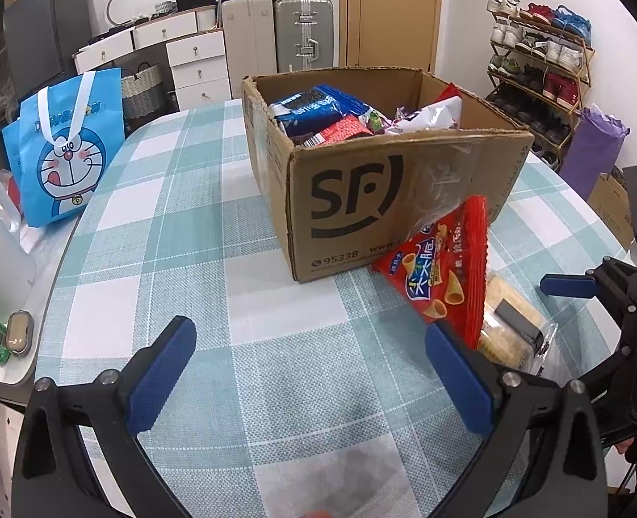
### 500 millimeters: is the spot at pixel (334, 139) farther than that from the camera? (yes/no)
no

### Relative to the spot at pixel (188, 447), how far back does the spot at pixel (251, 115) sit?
Looks like 96 millimeters.

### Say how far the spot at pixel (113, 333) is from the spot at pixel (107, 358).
They're about 27 millimeters apart.

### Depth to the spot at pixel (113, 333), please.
Roughly 214 millimeters from the viewpoint.

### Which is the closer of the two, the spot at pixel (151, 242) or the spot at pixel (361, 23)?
The spot at pixel (151, 242), I think.

